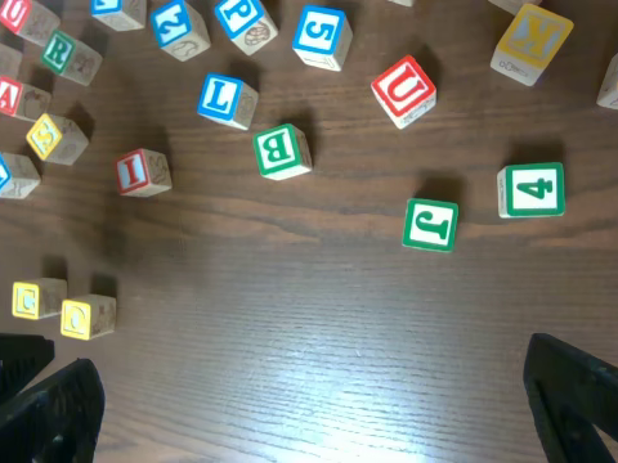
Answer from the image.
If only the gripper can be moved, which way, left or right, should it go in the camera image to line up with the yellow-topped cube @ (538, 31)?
Right.
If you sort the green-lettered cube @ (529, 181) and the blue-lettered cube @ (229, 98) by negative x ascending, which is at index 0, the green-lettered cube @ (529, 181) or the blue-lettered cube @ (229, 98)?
The green-lettered cube.
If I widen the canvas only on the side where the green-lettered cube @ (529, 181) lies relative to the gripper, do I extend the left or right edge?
Right.
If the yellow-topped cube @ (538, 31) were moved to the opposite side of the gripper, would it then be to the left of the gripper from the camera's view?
Yes.
